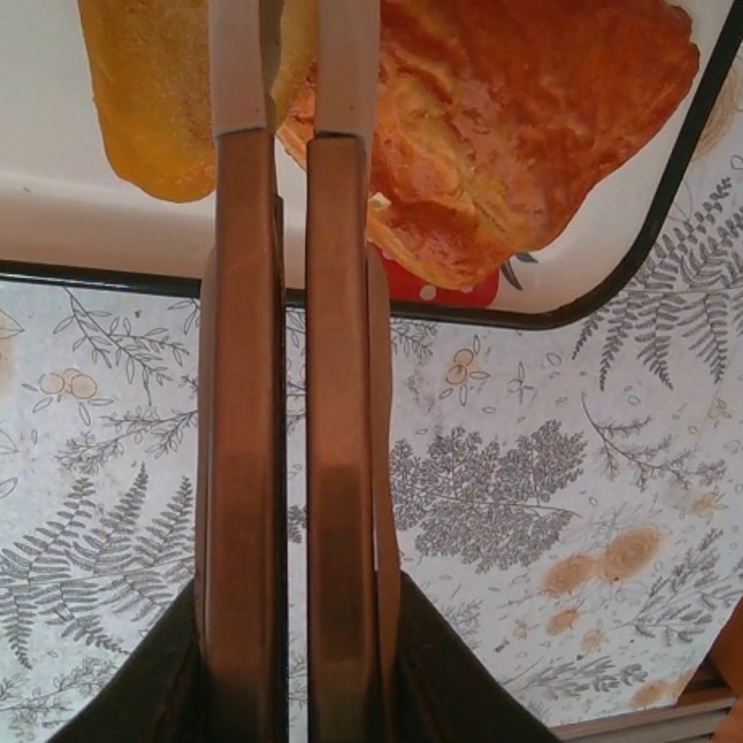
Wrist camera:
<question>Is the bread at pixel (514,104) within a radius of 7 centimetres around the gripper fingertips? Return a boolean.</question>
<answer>false</answer>
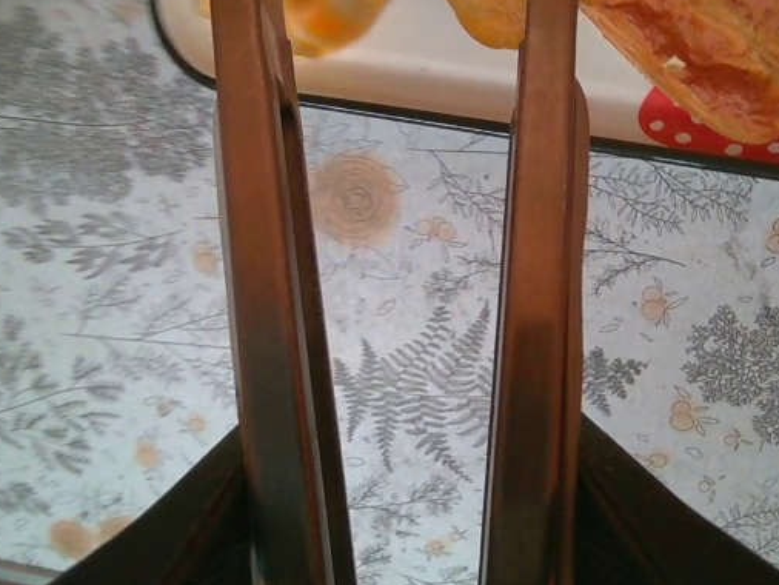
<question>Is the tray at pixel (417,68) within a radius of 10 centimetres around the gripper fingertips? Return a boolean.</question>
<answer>false</answer>
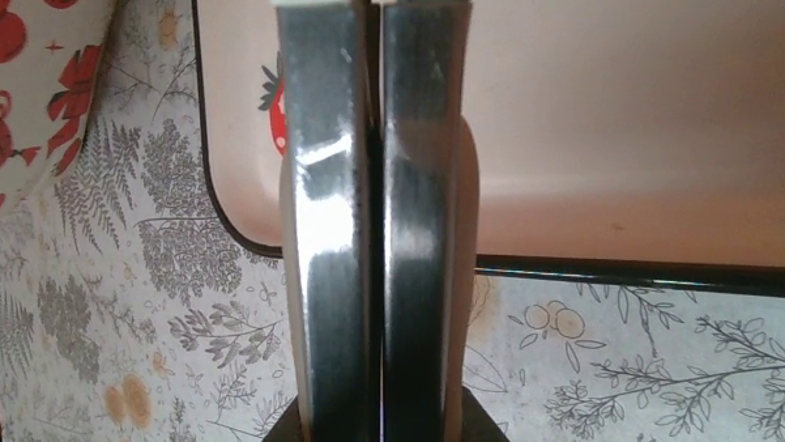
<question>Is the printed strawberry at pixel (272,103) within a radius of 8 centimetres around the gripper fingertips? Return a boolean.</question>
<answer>false</answer>
